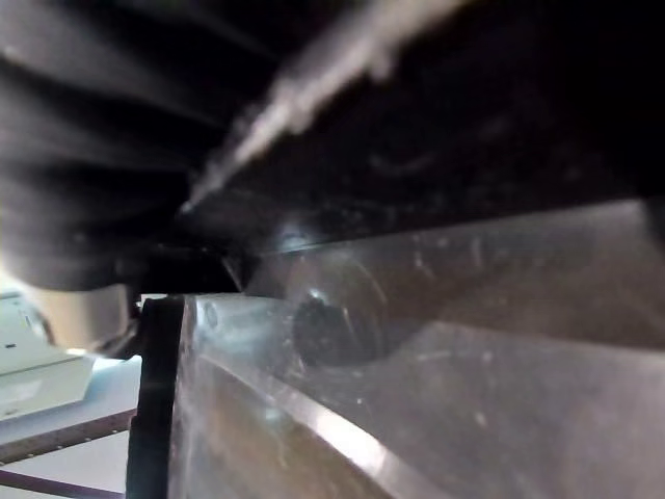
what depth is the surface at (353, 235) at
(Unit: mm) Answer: Roughly 66 mm.
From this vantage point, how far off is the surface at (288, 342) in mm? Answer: Somewhere near 84 mm.
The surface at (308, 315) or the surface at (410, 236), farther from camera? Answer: The surface at (308, 315) lies farther out.
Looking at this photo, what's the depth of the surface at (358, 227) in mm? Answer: Somewhere near 62 mm.
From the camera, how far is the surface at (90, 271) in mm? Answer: The surface at (90, 271) sits about 64 mm away.
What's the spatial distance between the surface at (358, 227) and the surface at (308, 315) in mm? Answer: Around 29 mm.
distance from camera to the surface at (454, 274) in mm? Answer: The depth is 65 mm.
